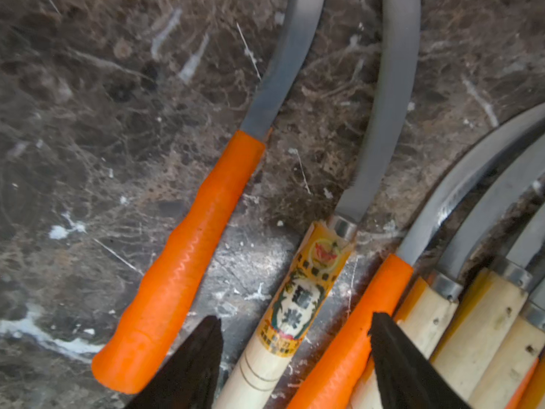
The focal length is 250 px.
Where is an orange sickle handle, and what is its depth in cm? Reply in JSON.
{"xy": [126, 363], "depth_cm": 12.4}
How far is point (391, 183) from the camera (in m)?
0.13
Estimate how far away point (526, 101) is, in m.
0.12
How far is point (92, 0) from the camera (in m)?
0.11
